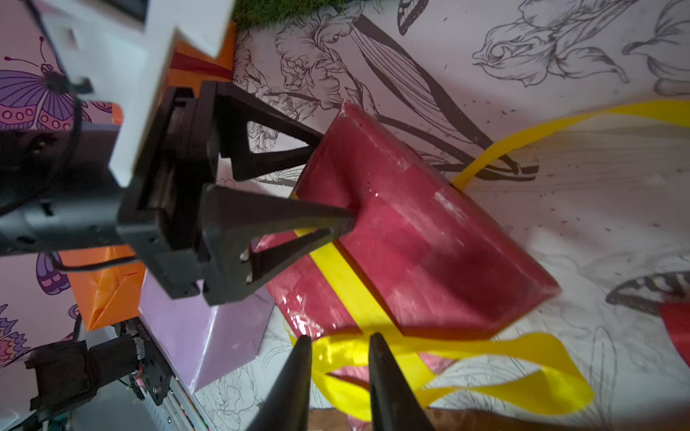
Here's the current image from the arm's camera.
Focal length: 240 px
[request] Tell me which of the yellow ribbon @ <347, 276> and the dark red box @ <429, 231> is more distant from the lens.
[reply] The yellow ribbon is farther.
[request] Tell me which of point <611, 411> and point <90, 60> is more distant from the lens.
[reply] Point <611, 411> is farther.
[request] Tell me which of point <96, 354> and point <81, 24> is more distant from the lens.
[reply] Point <96, 354> is farther.
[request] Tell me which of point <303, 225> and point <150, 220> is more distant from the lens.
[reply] Point <303, 225> is farther.
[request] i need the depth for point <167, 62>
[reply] 8.0 cm, roughly.
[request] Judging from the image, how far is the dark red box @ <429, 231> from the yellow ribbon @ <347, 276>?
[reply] The distance is about 5.3 cm.
